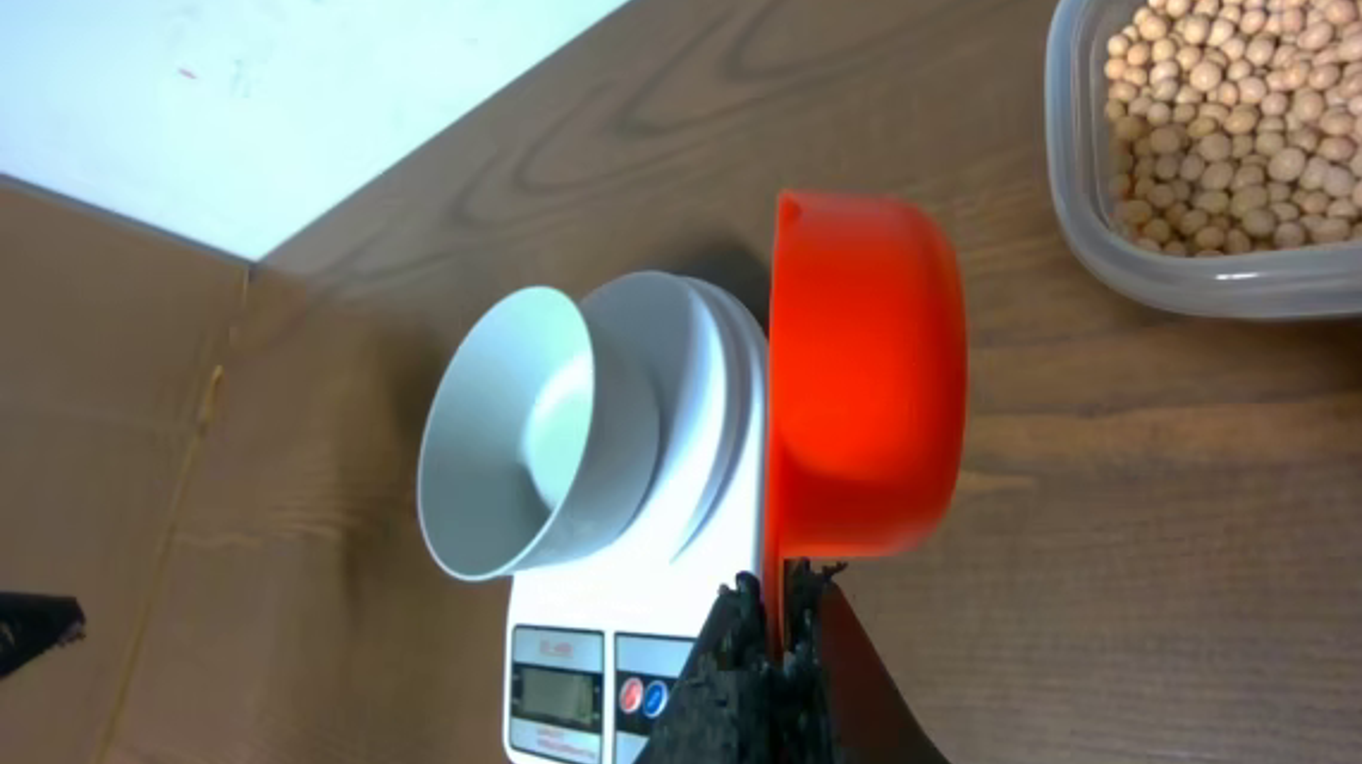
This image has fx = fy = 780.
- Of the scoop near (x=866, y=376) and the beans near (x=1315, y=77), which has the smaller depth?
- When the scoop near (x=866, y=376) and the beans near (x=1315, y=77) are compared by distance to the camera, the closer is the scoop.
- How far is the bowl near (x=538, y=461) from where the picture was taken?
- Along the camera's viewing axis, the bowl near (x=538, y=461) is 359 millimetres out.
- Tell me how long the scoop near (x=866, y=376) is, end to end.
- Taking its longest dimension, the scoop near (x=866, y=376) measures about 47 millimetres.
